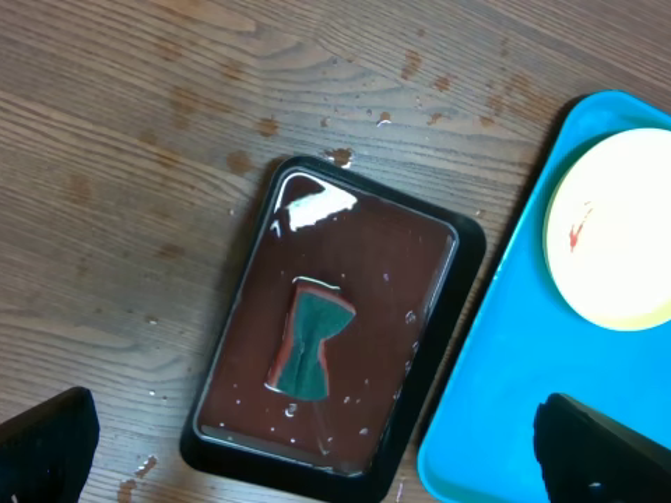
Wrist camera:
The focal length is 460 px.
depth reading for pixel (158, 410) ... 15.4 inches.
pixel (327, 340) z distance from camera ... 16.1 inches.
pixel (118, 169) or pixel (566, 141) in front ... Pixel (118, 169).
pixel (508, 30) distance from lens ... 16.0 inches.
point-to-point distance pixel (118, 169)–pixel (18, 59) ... 4.3 inches.
